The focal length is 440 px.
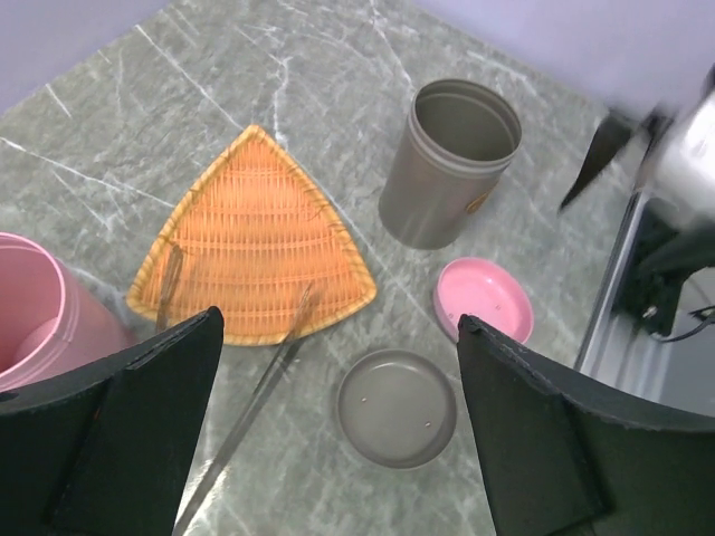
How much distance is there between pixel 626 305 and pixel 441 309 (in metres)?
0.249

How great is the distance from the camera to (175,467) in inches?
4.44

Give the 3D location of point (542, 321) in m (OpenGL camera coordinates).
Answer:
(0.211, -0.057, -0.493)

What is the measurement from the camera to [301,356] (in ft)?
1.421

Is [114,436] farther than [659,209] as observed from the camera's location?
No

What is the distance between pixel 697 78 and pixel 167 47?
750 mm

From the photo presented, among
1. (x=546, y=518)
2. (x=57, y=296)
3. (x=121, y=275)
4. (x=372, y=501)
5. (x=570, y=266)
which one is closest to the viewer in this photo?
(x=546, y=518)

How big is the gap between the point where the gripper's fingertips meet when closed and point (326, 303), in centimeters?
29.0

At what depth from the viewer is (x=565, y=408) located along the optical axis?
7.3cm

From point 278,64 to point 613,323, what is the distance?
546 millimetres

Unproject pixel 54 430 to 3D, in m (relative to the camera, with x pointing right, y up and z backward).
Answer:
(-0.048, -0.025, -0.068)

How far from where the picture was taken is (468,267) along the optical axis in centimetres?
49.2

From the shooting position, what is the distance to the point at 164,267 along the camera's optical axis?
0.423 metres

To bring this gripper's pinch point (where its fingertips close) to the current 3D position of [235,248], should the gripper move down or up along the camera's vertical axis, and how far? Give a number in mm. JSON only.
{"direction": "up", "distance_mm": 41}

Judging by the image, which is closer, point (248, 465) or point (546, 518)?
point (546, 518)

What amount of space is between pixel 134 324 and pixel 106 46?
0.397 metres

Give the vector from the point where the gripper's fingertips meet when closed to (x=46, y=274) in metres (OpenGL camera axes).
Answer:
(-0.227, 0.015, -0.175)

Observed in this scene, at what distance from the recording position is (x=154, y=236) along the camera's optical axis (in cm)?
46.4

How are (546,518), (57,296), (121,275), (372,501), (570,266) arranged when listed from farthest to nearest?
1. (570,266)
2. (121,275)
3. (372,501)
4. (57,296)
5. (546,518)

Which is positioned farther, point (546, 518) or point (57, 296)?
point (57, 296)

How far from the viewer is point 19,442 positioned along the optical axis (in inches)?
2.41

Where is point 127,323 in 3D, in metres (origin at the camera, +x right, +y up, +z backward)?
(-0.221, -0.051, -0.420)

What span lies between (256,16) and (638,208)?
609 mm

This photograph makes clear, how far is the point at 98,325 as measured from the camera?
0.320 metres

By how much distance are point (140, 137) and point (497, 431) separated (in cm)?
54.1

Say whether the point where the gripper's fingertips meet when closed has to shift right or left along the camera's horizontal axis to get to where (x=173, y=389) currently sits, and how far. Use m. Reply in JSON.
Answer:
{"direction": "left", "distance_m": 0.041}

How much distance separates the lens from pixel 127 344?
38.3cm
